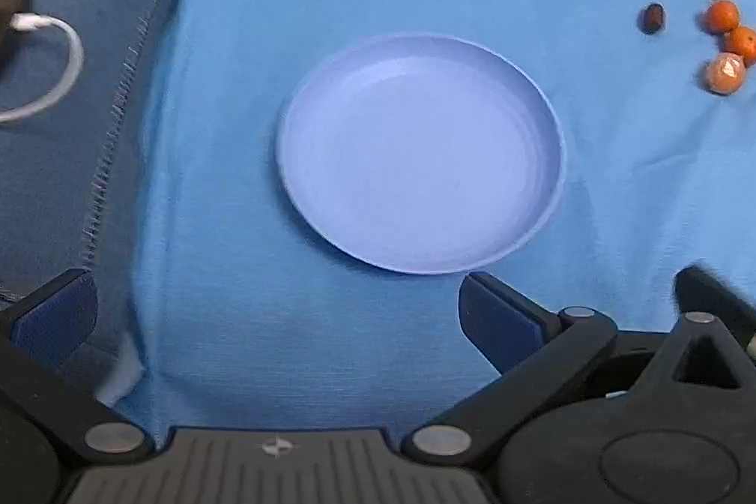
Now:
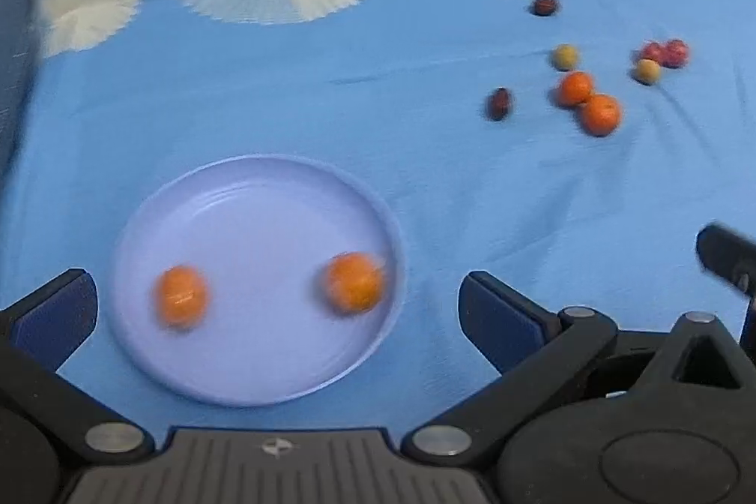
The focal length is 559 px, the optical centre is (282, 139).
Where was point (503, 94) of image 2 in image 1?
[657, 9]
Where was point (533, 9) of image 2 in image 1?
out of view
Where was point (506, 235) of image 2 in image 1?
[652, 146]
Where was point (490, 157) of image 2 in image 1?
[642, 69]
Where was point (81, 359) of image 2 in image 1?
[238, 219]
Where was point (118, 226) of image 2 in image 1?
[281, 91]
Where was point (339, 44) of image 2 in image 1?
out of view
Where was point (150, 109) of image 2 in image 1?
out of view
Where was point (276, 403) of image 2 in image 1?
[431, 277]
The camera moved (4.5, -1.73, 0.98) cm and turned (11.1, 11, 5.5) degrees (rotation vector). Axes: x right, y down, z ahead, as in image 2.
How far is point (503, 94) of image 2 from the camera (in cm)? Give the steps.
Match in image 1: (657, 9)
Lens distortion: too large to triangulate
Depth ≈ 48.0 cm
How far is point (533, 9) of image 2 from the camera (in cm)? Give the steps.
Match in image 1: out of view, so can't triangulate
Depth ≈ 58.8 cm
